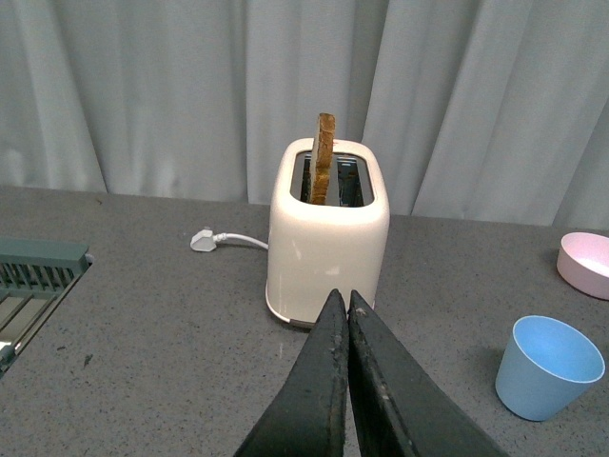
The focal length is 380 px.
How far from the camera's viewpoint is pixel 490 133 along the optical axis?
603 millimetres

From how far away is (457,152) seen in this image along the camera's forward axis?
24.48 inches

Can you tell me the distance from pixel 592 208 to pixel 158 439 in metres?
0.781

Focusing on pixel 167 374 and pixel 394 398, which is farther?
pixel 167 374

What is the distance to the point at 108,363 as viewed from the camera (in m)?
0.406

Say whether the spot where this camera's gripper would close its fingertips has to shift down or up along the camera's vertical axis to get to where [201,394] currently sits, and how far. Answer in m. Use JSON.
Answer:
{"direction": "down", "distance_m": 0.143}

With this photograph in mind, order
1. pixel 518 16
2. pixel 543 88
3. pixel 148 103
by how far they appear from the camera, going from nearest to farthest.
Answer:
pixel 518 16, pixel 543 88, pixel 148 103

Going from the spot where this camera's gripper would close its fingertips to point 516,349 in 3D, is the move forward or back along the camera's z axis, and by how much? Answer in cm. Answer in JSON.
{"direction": "forward", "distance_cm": 25.3}

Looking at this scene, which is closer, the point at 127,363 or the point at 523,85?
the point at 127,363

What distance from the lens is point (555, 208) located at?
2.235 feet

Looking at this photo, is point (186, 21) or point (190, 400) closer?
point (190, 400)

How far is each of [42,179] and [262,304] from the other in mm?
539

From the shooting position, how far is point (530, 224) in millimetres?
705

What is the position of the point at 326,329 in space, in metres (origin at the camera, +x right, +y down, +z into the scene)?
(0.005, 0.020, 0.081)

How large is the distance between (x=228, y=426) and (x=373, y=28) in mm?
561

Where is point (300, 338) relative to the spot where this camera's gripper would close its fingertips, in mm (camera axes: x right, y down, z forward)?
(-15, 105, 346)

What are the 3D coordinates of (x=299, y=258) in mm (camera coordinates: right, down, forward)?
(-5, 26, 398)

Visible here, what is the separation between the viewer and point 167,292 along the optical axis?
50.1 cm

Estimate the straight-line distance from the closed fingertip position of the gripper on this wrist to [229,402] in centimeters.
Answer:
32.3

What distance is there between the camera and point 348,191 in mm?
522

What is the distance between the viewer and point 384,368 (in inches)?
2.77

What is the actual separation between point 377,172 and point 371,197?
0.063 m

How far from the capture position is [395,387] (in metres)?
0.066

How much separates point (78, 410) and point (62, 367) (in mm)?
61

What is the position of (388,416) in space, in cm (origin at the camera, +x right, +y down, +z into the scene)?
(1.4, 3.1, 6.3)

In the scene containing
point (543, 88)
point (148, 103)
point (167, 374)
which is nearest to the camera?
point (167, 374)

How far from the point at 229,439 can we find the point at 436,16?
0.595 metres
